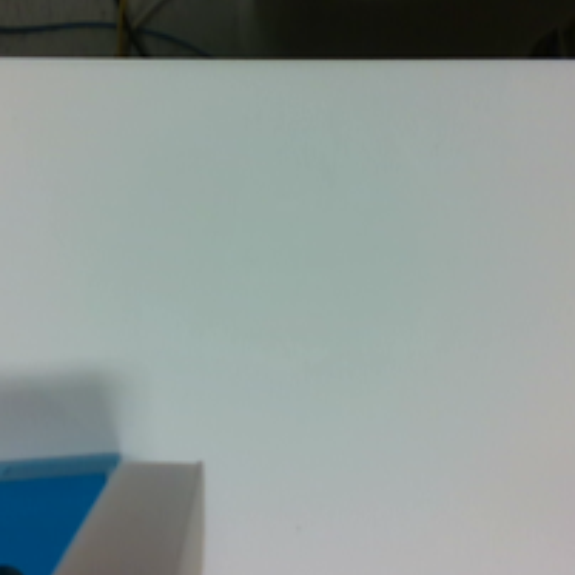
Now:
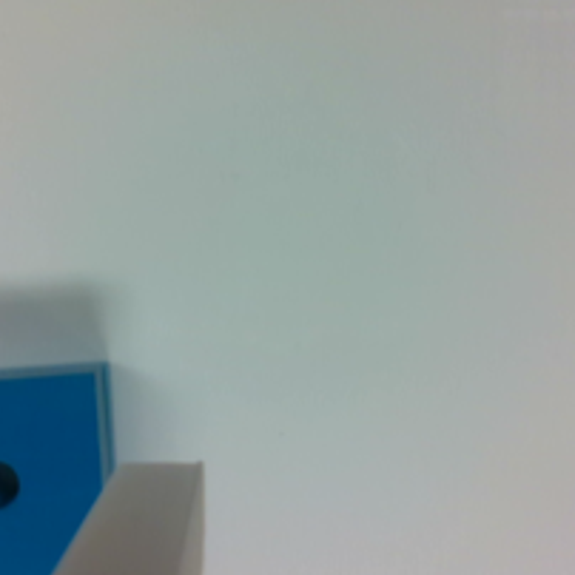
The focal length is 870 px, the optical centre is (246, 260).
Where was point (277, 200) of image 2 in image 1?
[292, 286]
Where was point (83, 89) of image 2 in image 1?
[94, 174]
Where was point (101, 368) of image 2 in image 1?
[111, 465]
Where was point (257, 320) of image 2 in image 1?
[272, 409]
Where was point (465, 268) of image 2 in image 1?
[486, 355]
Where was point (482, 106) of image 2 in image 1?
[502, 189]
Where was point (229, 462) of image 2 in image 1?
[243, 556]
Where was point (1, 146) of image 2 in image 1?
[10, 232]
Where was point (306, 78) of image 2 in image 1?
[320, 161]
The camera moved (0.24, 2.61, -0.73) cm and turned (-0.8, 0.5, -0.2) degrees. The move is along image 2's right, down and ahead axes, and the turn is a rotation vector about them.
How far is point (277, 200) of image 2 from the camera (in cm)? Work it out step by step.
Same point in image 1: (292, 286)
Lens distortion: small
Corrected for the turn = (292, 286) rotated by (0.8, -0.5, 0.2) degrees = (284, 274)
Shift in y = 274 − 200 = 74 px
Pixels from centre = 274 − 260 = 14 px
Depth = (focal length × move down − pixels from centre × move ahead) / shift = (870 × 2.61 − 14 × (-0.73)) / 74 = (2270.7 − (-10.22)) / 74 = 2280.92 / 74 = 30.8 cm
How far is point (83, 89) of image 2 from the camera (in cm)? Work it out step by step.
Same point in image 1: (94, 174)
Lens distortion: small
Corrected for the turn = (94, 174) rotated by (0.8, -0.5, 0.2) degrees = (86, 161)
Shift in y = 161 − 89 = 72 px
Pixels from centre = 161 − 260 = -99 px
Depth = (focal length × move down − pixels from centre × move ahead) / shift = (870 × 2.61 − (-99) × (-0.73)) / 72 = (2270.7 − 72.27) / 72 = 2198.43 / 72 = 30.5 cm
